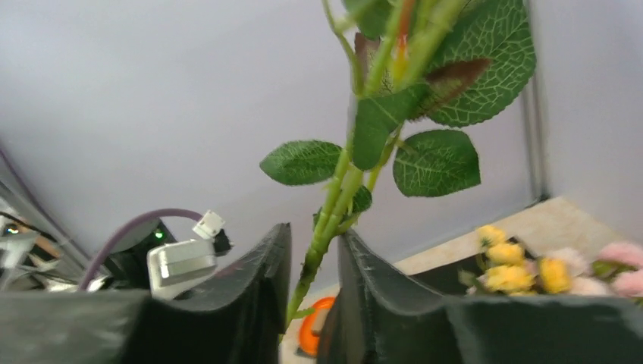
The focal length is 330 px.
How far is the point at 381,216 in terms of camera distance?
778mm

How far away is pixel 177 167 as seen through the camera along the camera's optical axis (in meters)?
0.659

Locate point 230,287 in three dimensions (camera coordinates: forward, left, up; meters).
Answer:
(0.076, 0.021, -0.024)

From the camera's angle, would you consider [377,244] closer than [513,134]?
No

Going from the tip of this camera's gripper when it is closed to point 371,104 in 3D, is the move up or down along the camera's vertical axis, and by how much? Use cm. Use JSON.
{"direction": "up", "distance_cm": 5.0}

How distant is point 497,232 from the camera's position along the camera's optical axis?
1.974ft

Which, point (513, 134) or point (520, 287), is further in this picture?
point (513, 134)

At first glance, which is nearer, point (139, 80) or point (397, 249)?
point (139, 80)

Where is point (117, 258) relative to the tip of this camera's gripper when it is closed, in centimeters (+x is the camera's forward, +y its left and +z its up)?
(15.4, 18.6, -4.8)

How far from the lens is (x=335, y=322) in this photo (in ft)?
1.932

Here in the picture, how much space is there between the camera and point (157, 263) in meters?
0.241

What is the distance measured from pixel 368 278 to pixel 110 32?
0.644m

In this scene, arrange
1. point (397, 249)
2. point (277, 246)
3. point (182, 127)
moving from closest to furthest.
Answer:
point (277, 246) < point (182, 127) < point (397, 249)

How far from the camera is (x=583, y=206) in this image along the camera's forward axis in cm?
67.4

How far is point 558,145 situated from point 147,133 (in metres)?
0.823

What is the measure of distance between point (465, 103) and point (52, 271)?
2.737 feet

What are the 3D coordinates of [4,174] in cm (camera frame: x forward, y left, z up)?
(60.4, 59.1, 1.9)

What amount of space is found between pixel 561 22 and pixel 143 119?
750 millimetres

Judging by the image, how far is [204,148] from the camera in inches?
25.47

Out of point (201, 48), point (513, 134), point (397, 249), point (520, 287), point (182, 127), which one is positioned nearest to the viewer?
point (520, 287)

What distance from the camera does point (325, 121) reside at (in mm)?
652

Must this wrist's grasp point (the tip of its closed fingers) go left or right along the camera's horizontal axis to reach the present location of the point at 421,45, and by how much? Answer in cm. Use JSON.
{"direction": "right", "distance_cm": 3.9}

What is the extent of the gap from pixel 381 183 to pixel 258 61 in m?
0.361

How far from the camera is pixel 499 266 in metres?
0.549

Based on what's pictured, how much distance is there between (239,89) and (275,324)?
0.552 meters

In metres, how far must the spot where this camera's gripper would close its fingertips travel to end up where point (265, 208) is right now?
0.593

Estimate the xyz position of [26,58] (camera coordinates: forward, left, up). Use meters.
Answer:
(0.541, 0.492, 0.211)
